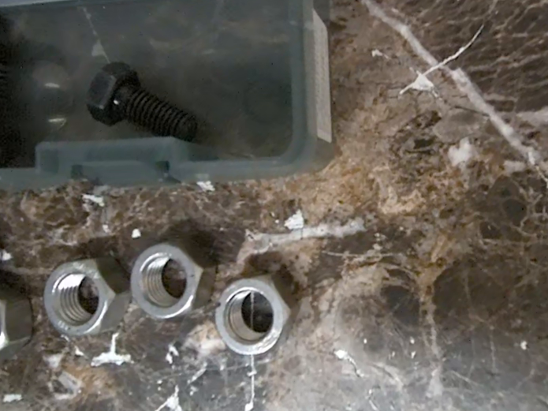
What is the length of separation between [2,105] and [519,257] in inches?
7.32

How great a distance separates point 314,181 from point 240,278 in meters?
0.041

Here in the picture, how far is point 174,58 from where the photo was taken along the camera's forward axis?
0.205 meters

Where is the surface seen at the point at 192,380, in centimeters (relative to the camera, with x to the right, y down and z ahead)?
(-2.6, 5.8, 20.2)

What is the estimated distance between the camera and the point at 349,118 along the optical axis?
184 mm

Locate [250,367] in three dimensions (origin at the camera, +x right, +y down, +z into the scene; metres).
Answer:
(-0.006, 0.053, 0.195)

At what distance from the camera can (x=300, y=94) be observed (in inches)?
5.45

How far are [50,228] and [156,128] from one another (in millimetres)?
60

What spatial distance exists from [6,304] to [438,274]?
15.0 cm

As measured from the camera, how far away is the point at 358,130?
0.183 meters

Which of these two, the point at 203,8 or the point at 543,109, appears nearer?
the point at 543,109

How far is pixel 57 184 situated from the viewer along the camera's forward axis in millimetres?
166

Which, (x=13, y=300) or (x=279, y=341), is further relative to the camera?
(x=13, y=300)

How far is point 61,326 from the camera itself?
0.671ft

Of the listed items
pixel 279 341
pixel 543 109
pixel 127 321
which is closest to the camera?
pixel 543 109

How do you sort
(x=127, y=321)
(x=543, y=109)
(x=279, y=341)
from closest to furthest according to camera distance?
(x=543, y=109)
(x=279, y=341)
(x=127, y=321)

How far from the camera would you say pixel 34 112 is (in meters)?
0.223

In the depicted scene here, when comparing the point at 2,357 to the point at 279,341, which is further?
the point at 2,357

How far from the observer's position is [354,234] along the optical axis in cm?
18.3

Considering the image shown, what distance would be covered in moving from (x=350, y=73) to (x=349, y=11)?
2.0cm

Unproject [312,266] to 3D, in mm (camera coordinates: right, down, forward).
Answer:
(15, 20, 188)

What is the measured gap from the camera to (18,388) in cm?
22.6

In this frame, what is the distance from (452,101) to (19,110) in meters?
0.158
